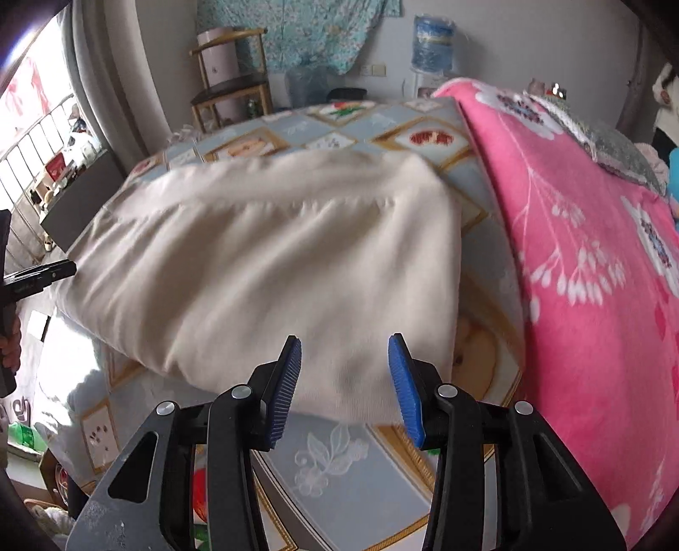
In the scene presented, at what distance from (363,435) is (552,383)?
16.0 centimetres

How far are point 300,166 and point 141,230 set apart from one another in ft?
0.587

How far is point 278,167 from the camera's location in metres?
0.248

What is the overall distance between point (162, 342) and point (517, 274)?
324mm

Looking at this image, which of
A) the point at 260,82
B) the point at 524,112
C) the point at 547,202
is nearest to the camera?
the point at 547,202

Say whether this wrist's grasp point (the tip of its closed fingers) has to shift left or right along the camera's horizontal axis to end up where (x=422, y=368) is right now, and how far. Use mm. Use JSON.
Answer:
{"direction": "right", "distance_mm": 28}

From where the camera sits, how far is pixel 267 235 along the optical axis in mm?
203

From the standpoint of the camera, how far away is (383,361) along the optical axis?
0.145 meters

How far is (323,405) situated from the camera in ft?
0.449

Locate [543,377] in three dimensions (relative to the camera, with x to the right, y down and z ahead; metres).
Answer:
(0.166, 0.084, 0.161)

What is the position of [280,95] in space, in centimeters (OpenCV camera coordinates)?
(-43.9, -121.1, 137.7)

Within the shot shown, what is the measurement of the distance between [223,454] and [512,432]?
0.081 metres

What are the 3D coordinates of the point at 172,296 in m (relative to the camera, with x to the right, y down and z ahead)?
(-0.137, 0.015, 0.171)

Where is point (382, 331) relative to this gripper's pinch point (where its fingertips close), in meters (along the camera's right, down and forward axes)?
(0.021, -0.004, 0.026)

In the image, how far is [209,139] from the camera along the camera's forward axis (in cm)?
42.0

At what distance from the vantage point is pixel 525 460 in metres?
0.044

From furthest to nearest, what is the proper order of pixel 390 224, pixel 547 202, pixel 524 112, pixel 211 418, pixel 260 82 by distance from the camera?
pixel 260 82, pixel 524 112, pixel 547 202, pixel 390 224, pixel 211 418

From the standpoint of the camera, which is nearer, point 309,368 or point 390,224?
point 309,368

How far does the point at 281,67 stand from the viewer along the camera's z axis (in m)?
1.224

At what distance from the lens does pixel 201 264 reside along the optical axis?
18.8cm

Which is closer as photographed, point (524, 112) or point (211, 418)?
point (211, 418)

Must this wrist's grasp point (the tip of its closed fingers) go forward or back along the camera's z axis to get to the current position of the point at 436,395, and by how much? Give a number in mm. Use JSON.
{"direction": "back", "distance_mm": 55}

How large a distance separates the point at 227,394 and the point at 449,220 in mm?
186

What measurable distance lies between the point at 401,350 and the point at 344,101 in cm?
152.4

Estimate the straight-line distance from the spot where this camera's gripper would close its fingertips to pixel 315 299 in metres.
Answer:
0.054

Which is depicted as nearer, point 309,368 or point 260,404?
point 260,404

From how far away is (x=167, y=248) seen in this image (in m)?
0.182
